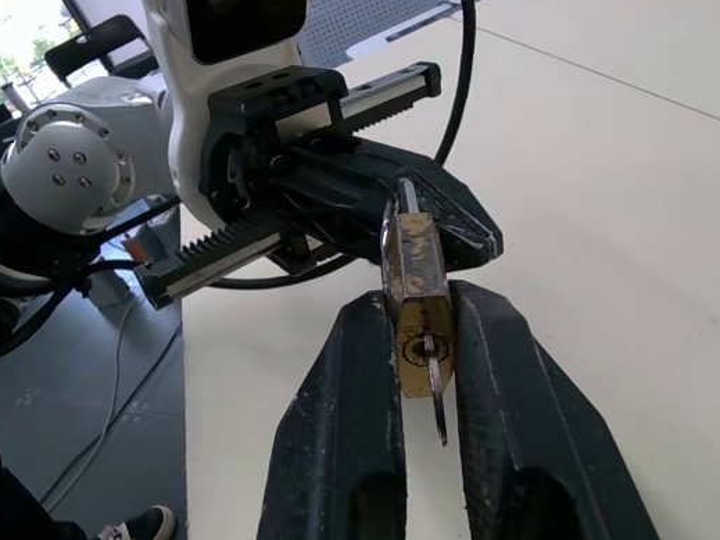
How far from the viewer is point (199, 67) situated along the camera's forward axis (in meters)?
0.16

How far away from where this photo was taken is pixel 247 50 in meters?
0.16

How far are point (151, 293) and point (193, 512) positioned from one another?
0.548ft

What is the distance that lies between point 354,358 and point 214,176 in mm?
115

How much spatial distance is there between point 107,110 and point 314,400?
0.695 feet

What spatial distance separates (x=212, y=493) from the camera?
0.28 m

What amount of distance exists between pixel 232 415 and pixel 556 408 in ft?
0.89

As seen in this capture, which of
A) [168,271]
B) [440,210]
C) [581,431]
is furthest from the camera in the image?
[168,271]

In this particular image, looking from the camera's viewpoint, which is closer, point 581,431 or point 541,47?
point 581,431

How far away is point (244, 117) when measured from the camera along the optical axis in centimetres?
15.0

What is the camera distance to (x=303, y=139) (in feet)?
0.54

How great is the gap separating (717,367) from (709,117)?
20.9cm

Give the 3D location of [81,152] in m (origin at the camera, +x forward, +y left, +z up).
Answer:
(0.238, 0.123, 0.052)

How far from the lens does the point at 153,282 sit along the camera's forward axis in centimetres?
15.5

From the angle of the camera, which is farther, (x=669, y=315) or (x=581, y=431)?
(x=669, y=315)

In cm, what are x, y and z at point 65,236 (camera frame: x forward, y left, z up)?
(27.1, 14.8, 1.7)

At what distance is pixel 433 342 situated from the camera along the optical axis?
0.303 feet

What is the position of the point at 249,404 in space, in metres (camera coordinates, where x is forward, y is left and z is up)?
(0.314, 0.063, -0.077)

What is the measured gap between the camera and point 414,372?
9.4 cm

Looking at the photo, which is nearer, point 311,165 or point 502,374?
point 502,374

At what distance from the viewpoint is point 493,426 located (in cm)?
6.6

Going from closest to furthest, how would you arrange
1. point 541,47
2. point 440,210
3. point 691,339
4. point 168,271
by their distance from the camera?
point 440,210 < point 168,271 < point 691,339 < point 541,47

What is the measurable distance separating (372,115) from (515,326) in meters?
0.13
